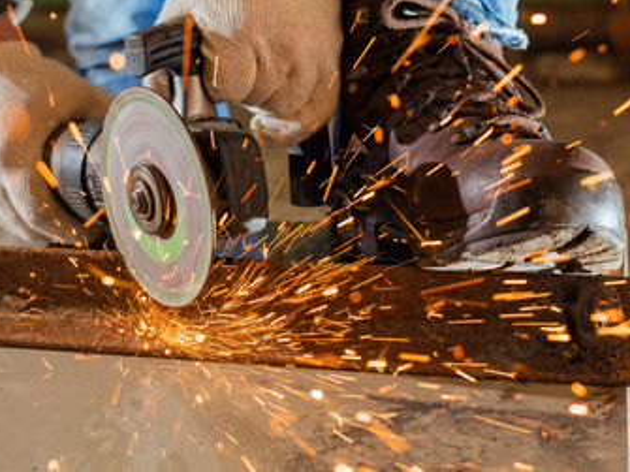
Relative to the camera, the grinder cutting disc sits at a depth of 551 millimetres.
The white work glove located at (267, 31) sits 587 millimetres from the camera.
The photo places the leather work boot at a depth of 578 millimetres.
